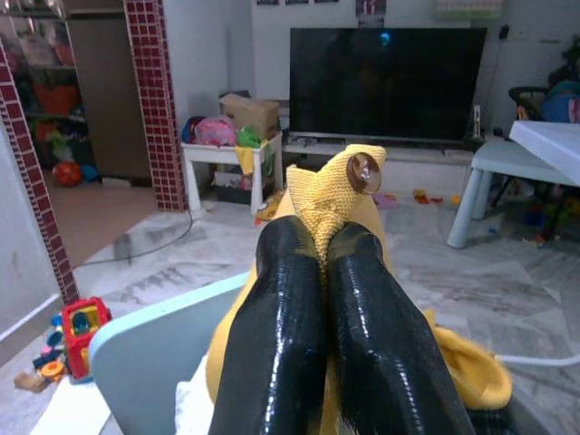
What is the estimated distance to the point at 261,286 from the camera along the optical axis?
67 millimetres

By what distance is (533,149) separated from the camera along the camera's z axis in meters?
0.88

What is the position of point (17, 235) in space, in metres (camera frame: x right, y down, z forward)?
(-0.820, 0.055, 1.090)

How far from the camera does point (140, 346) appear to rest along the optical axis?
36.7 cm

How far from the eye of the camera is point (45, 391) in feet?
3.28

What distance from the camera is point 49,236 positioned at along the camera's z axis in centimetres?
116.6

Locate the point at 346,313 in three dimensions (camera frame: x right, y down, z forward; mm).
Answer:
(9, 16, 63)

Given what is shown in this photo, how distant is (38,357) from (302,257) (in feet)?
4.32

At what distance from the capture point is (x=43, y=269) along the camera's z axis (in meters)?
1.18

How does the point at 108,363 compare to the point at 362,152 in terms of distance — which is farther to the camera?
the point at 108,363

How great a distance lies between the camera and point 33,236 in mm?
1138

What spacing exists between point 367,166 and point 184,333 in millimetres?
346

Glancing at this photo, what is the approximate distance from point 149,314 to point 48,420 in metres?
0.83

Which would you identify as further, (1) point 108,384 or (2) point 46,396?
(2) point 46,396

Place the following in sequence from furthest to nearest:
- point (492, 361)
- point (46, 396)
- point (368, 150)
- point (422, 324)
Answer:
point (46, 396) → point (492, 361) → point (368, 150) → point (422, 324)

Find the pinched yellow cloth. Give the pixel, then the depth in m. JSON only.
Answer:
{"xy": [330, 195], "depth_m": 0.093}

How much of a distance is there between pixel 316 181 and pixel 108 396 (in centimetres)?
37.8

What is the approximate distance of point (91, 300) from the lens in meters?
1.16
